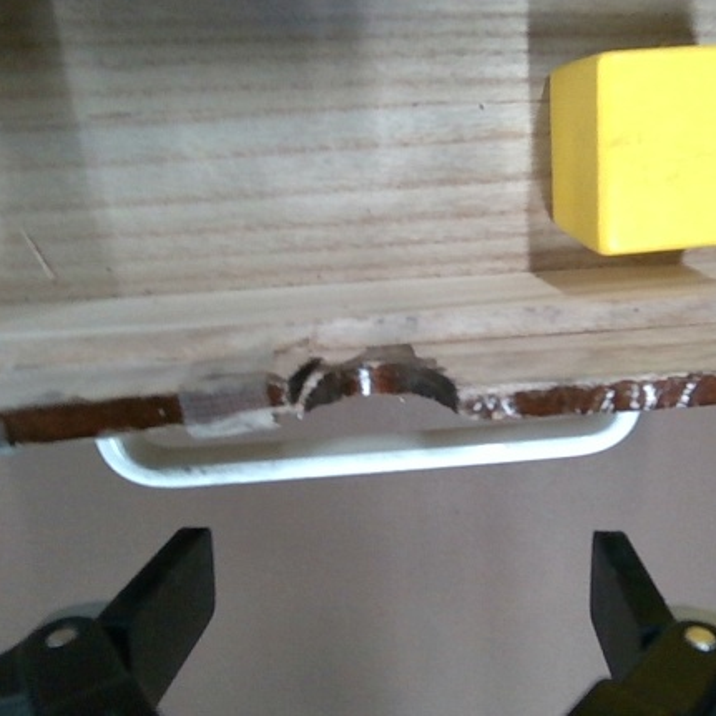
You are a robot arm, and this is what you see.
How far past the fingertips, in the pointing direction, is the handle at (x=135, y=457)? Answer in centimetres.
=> 3.1cm
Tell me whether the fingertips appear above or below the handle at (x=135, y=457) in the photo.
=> Below
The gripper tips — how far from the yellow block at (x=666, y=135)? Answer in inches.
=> 5.0in
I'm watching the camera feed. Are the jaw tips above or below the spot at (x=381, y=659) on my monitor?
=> Above
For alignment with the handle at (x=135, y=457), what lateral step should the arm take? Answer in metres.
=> Left by 0.082m
